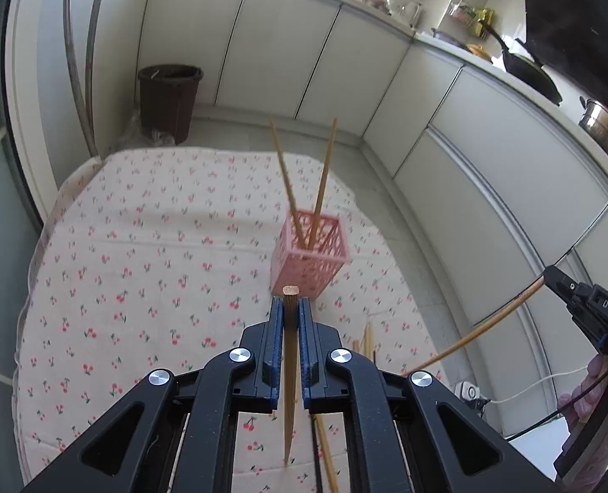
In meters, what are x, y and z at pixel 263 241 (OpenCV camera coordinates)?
(-0.063, -0.008, 0.404)

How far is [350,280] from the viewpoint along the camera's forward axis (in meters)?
0.416

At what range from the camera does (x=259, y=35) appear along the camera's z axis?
79.7cm

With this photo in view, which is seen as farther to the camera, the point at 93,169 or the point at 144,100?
the point at 144,100

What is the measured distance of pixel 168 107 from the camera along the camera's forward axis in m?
0.727

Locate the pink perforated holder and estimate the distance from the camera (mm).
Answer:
(310, 258), 287 mm

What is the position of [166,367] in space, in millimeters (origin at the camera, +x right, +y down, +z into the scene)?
(-153, 137, 238)

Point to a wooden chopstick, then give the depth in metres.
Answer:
[289, 370], 0.119 metres

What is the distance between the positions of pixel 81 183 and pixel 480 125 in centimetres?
112.4

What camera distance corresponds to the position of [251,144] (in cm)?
106.6

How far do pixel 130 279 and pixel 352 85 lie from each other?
124.4cm

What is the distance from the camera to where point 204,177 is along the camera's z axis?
1.448ft

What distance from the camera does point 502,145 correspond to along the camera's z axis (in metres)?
0.600

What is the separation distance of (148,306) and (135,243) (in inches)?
4.04

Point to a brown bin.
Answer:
(168, 100)

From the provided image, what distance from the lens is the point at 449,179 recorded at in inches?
32.49

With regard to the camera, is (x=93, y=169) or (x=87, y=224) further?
(x=93, y=169)

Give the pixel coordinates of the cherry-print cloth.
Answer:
(145,261)

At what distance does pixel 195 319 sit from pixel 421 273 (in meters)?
0.860

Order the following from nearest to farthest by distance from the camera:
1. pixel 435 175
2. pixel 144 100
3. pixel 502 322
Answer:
pixel 502 322 → pixel 144 100 → pixel 435 175

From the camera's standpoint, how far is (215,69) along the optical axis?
2.890 ft
